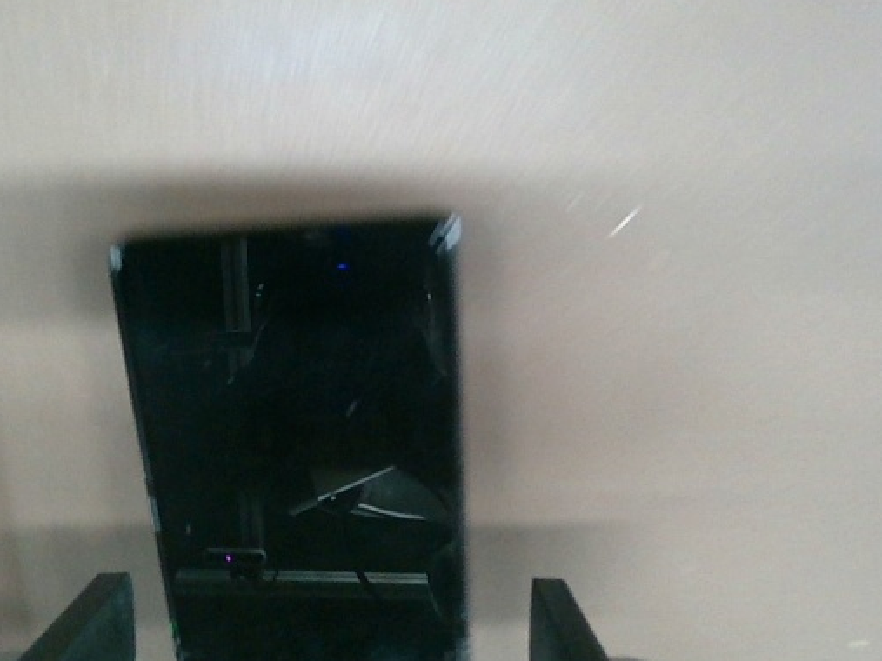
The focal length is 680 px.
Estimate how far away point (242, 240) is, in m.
0.135
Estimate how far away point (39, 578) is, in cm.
17.0
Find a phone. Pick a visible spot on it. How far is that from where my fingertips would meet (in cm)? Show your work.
Where the fingertips would meet: at (339, 593), depth: about 16.4 cm
Phone: at (293, 350), depth: about 14.2 cm
Forward = object depth - fingertip depth = 14.2 - 16.4 = -2.2 cm
Right of the fingertips: about -0.8 cm
Down from the fingertips: about -5.9 cm
Straight-line distance = sqrt(forward^2 + right^2 + down^2) = sqrt((-2.2)^2 + (-0.8)^2 + (-5.9)^2) = 6.3 cm
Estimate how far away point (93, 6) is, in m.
0.133
